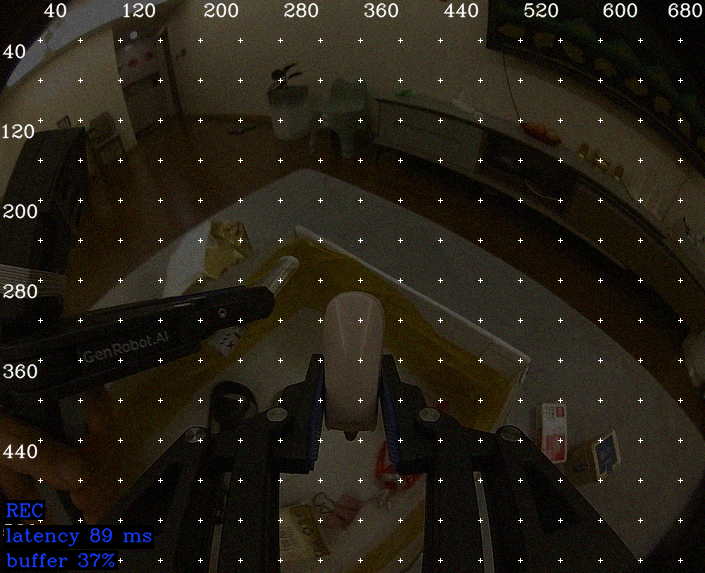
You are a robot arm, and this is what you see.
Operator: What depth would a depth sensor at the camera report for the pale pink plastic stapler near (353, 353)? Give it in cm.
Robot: 10.0 centimetres.
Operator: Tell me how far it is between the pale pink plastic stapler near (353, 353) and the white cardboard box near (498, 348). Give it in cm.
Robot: 11.4 centimetres.
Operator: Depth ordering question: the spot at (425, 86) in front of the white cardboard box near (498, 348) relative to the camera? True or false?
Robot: False.
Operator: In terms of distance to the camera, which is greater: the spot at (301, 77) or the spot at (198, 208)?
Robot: The spot at (301, 77).
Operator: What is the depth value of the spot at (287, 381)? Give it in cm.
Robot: 26.2 centimetres.
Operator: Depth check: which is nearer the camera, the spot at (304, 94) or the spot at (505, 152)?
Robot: The spot at (505, 152).
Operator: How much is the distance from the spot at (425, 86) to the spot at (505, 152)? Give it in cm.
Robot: 61.3 centimetres.
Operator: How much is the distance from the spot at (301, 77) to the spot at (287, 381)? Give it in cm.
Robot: 233.8 centimetres.
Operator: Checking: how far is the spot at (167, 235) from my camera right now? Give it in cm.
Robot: 119.4 centimetres.
